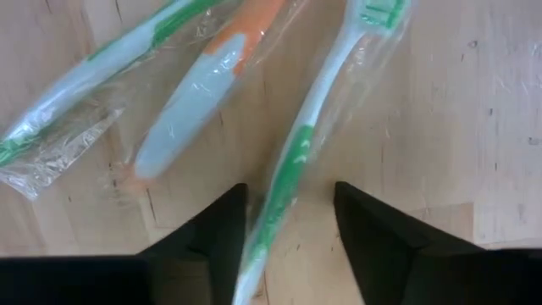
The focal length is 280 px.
What distance is the green-and-white wrapped toothbrush @ [298, 157] from the camera at (cm)? Roughly is fine.
Answer:
About 9 cm
What's the as-the-crow-flies distance from the point at [193, 73] to the point at [529, 56] (cm)? Roughly is fine.
Answer:
About 10 cm
